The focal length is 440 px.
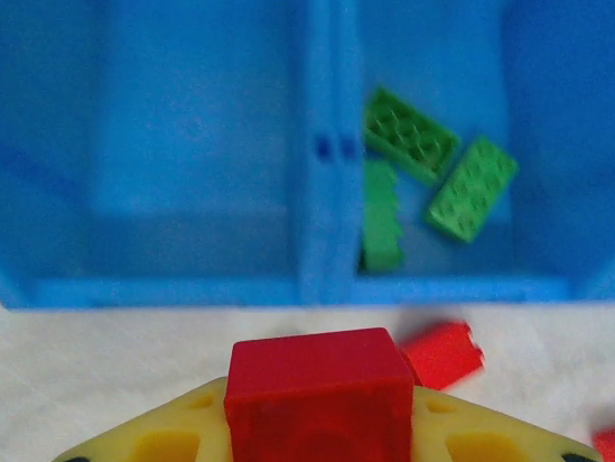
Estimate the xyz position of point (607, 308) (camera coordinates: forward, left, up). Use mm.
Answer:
(299, -211, -55)

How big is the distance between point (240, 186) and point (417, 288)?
0.421ft

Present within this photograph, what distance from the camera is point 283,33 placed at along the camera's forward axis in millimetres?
300

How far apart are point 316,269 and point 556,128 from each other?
172 millimetres

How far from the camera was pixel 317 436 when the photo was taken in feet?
0.234

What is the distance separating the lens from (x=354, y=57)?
18.6cm

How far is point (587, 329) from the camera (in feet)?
0.968

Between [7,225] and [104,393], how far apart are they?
0.395 ft

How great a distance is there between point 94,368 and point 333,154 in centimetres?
19.8

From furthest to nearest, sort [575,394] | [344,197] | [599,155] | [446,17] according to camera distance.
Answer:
[446,17]
[575,394]
[599,155]
[344,197]

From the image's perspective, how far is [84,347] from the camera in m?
0.265

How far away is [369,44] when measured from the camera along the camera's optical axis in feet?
1.000

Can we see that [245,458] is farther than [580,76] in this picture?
No

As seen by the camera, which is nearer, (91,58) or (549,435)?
(549,435)

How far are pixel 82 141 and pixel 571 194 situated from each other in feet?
0.939

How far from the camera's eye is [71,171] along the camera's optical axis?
0.254 m

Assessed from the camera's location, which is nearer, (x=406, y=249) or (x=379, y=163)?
(x=379, y=163)

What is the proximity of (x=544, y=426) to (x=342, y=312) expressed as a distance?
15.7 centimetres

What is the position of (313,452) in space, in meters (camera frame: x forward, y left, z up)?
(0.072, -0.001, -0.037)

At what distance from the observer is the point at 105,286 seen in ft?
0.712

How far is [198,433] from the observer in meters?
0.069

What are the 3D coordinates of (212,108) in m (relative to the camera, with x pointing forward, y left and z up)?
(0.290, 0.062, 0.080)

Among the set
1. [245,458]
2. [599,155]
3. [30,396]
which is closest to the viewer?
[245,458]
